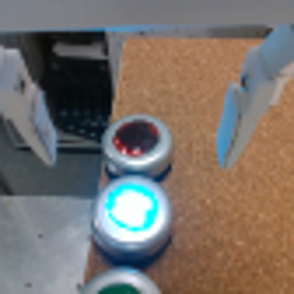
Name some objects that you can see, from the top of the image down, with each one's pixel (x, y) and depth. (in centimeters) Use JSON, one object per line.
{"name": "black keyboard", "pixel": [78, 92], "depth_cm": 187.3}
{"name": "red push button", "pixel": [134, 138], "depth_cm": 33.5}
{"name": "glowing blue push button", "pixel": [131, 211], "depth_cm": 29.1}

